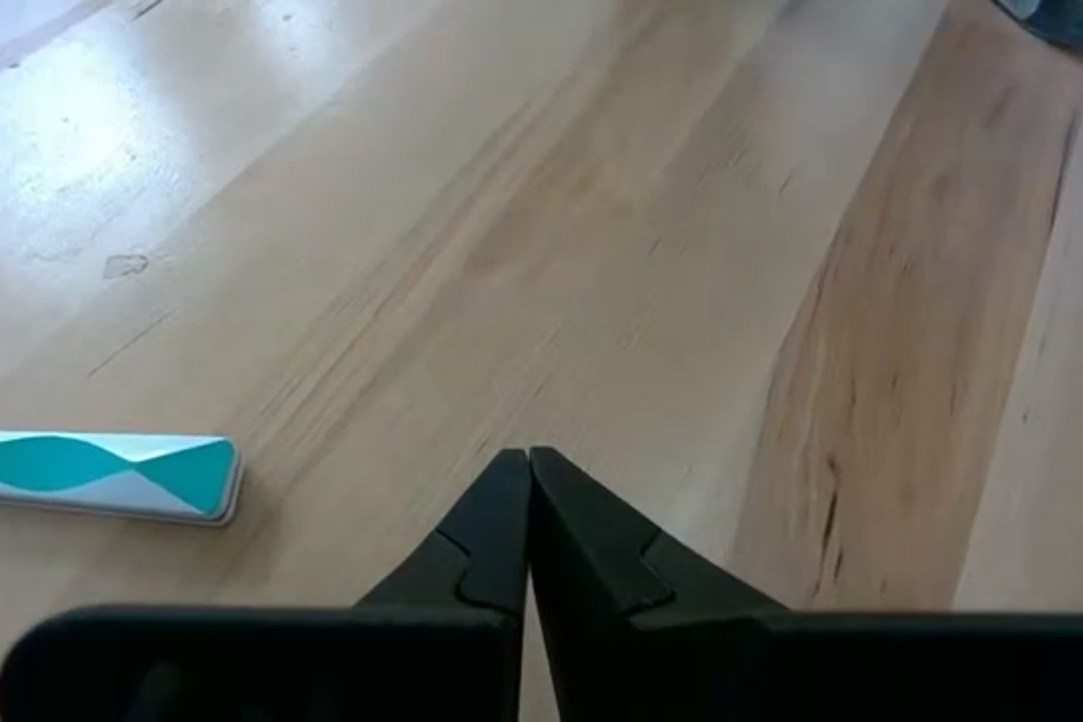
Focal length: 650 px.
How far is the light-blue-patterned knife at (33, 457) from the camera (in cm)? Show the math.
Real size ≈ 1.3 cm
Edge pixels: (32, 502), (34, 432)
Apparent size = √((34 - 32)² + (502 - 432)²) = 70 px
Depth = focal length · real size / apparent size = 650 · 1.3 / 70 = 12.1 cm
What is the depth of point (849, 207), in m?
0.16
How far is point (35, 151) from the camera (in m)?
0.17
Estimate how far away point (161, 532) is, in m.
0.12
